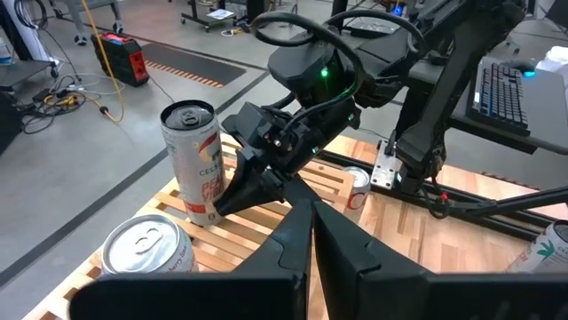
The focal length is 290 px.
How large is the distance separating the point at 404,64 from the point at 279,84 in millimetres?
2696

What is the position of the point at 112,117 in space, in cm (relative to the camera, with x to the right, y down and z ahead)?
(-143.4, -36.9, 234.7)

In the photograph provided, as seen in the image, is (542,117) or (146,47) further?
(146,47)

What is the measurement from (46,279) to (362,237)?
175.9cm

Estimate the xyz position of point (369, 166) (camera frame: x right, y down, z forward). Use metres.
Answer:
(0.205, 0.010, 0.711)

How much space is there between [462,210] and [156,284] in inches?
27.35

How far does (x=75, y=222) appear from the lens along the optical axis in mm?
1568

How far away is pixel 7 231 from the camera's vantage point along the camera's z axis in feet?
4.924

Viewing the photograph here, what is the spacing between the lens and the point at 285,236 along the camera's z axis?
75 millimetres

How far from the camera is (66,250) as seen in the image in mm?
1438

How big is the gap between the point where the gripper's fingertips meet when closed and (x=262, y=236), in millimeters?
272

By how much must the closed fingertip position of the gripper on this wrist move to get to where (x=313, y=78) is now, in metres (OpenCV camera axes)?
(0.016, -0.099, 0.163)

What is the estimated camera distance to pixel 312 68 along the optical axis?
269 mm

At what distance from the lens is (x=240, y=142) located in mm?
378

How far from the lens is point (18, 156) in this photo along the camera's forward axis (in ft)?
6.374

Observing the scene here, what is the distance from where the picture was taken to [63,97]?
2520 mm

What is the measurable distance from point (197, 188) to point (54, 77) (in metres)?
3.357

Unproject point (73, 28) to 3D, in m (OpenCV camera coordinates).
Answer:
(-2.822, -1.780, 3.760)

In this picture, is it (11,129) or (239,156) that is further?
(11,129)

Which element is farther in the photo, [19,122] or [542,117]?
[19,122]

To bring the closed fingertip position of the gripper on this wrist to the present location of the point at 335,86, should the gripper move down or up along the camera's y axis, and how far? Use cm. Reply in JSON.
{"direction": "up", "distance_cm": 9.7}

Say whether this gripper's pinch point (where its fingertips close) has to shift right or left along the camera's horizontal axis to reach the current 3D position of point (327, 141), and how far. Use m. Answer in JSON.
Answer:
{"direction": "right", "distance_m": 0.039}

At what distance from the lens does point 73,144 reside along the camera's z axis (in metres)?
2.069

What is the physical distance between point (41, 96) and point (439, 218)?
10.426 ft

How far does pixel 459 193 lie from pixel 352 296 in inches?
27.75

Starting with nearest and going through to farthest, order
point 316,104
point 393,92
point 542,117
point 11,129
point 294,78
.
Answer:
point 294,78 → point 316,104 → point 393,92 → point 542,117 → point 11,129

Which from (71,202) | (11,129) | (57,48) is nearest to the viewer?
(71,202)
